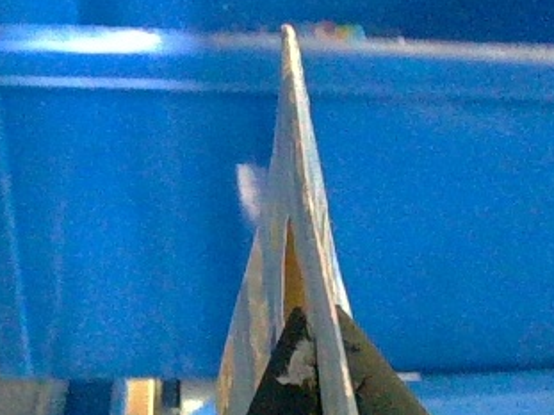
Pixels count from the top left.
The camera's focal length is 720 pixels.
[request] Find the depth of the spot at pixel (271,371). Give it in centimetres.
[reply] From the viewpoint of this photo, the spot at pixel (271,371) is 8.3 centimetres away.
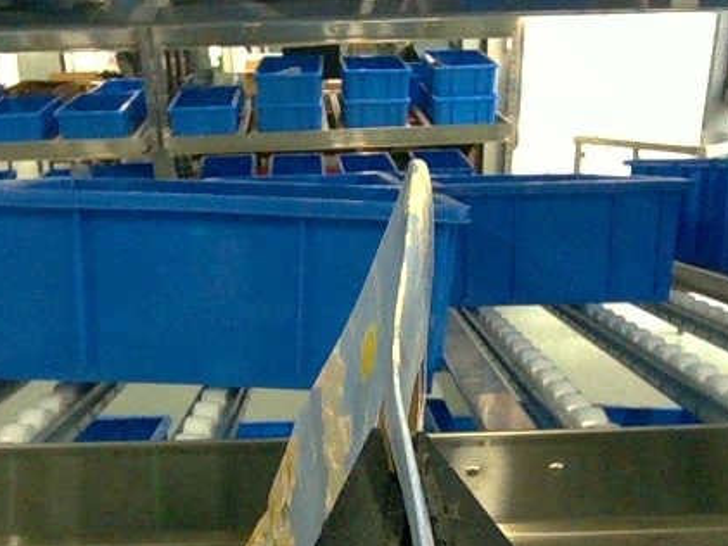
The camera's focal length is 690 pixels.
[request] Find the depth of the spot at pixel (407,432). Give it in centimetres.
[reply] From the viewpoint of this photo, the spot at pixel (407,432) is 9.0 centimetres away.
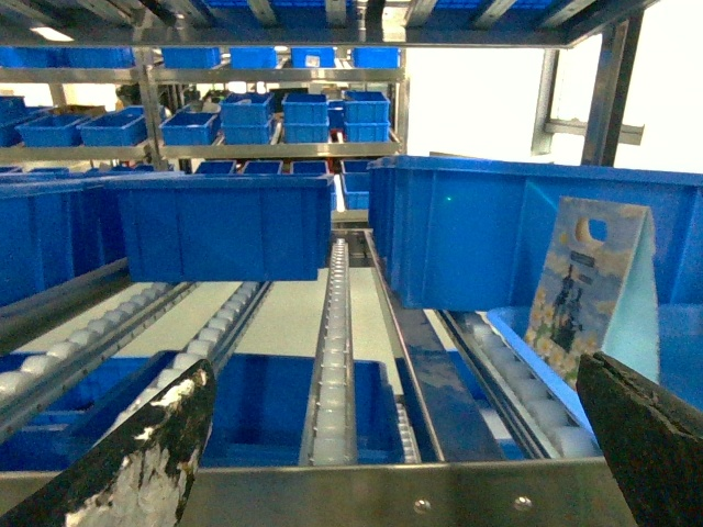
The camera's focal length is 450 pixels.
[request] Find the depth of the spot at pixel (432,307). Give it in centimetres.
[reply] From the viewpoint of this photo, the spot at pixel (432,307) is 51.6 centimetres away.
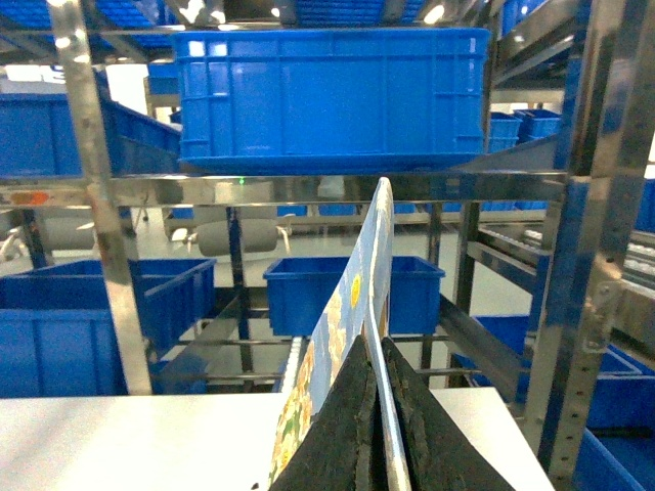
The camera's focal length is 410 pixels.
[request] Find the depth of the spot at pixel (444,18). Give it in centimetres.
[reply] From the viewpoint of this photo, the spot at pixel (444,18) is 93.8 centimetres away.
